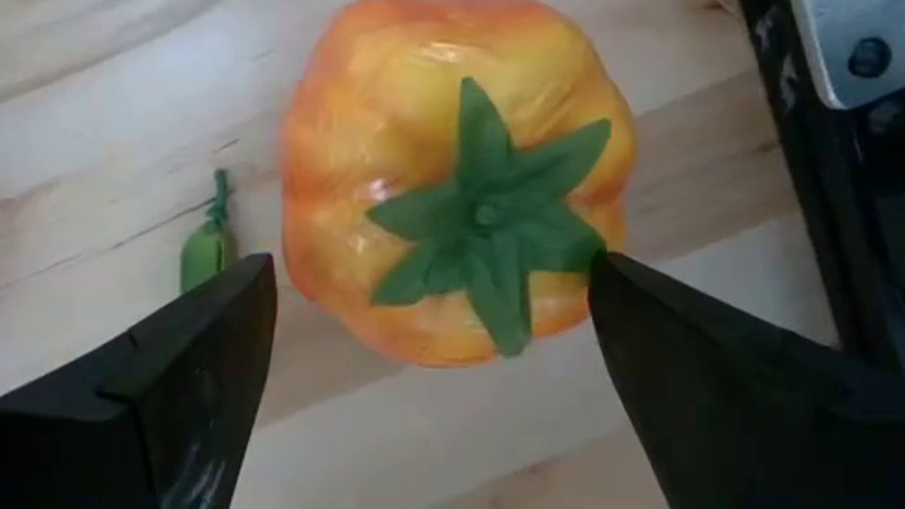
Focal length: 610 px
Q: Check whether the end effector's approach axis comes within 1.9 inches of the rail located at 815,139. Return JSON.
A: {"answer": false}
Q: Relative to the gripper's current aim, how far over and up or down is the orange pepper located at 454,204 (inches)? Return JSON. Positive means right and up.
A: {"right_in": 0.1, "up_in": 0.6}
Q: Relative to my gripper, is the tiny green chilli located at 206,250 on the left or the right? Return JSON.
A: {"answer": "left"}
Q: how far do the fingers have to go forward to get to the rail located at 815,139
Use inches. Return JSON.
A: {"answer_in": 2.1}
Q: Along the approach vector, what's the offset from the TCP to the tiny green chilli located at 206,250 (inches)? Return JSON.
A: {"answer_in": 1.9}
